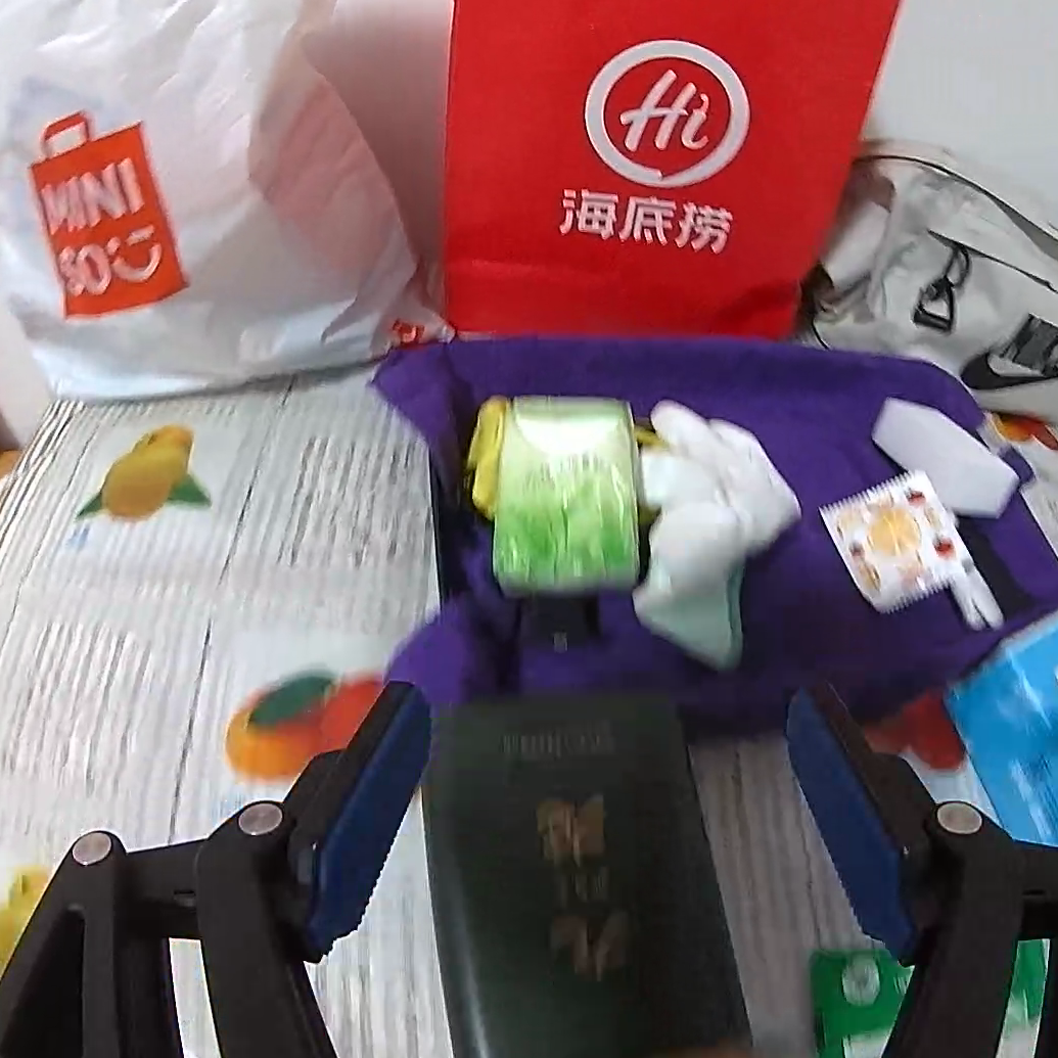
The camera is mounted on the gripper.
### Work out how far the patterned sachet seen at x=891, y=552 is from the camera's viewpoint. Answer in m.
Roughly 0.301 m from the viewpoint.

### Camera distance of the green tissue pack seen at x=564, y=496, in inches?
Its depth is about 9.3 in.

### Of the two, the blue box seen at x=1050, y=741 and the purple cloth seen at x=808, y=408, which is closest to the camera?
Closer: the blue box

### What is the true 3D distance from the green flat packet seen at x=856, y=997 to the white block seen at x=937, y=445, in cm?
About 28.6 cm, straight-line.

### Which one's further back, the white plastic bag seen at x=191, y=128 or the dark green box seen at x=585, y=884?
My answer is the white plastic bag.

